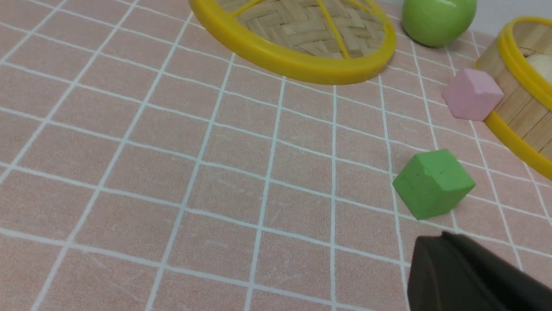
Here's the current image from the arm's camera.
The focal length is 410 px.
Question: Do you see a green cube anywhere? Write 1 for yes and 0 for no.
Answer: 1

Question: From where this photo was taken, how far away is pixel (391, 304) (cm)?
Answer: 23.2

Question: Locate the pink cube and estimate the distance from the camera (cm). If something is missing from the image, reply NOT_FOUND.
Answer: (472, 94), 37.8 cm

